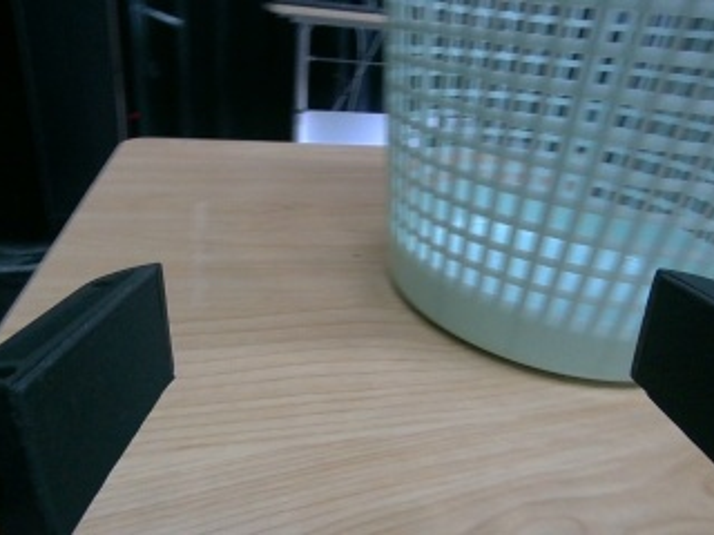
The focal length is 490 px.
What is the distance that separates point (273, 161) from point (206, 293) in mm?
252

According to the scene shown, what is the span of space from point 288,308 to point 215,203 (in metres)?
0.153

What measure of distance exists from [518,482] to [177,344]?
0.148 metres

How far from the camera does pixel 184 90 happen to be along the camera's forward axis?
1988 mm

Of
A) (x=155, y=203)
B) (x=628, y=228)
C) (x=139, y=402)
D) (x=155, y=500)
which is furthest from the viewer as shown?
(x=155, y=203)

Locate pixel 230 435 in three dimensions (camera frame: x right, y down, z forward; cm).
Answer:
(-4.5, 5.9, 17.0)

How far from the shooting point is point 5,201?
1.326 meters

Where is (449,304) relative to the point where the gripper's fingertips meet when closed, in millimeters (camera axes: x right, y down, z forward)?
(33, 10, 112)

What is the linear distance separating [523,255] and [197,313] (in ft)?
0.499

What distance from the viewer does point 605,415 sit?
0.197 m

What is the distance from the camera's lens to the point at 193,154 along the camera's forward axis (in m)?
0.472

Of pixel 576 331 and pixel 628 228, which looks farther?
pixel 576 331

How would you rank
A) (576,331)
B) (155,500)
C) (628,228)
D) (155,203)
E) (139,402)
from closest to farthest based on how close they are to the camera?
(139,402) → (155,500) → (628,228) → (576,331) → (155,203)

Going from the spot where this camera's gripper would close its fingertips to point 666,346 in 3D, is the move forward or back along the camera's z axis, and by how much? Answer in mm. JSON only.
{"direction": "back", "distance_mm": 25}

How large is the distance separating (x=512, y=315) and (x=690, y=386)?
124 millimetres

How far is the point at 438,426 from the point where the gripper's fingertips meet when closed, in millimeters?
90

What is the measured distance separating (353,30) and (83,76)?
1.040m

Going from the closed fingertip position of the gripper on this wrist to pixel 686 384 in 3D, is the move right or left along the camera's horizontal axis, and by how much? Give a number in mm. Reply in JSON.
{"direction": "right", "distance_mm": 48}

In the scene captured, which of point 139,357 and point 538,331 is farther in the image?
point 538,331

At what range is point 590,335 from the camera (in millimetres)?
198

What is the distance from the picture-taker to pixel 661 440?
0.187 m

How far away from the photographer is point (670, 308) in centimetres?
8.8

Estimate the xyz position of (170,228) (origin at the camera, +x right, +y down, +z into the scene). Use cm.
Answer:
(-12.3, -2.6, 31.8)

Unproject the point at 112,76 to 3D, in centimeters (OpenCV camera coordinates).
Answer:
(-65.1, -50.8, 128.1)

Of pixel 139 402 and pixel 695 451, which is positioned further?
pixel 695 451

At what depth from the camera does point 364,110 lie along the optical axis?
202.9 cm

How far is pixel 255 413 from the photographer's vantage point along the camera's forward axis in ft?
0.594
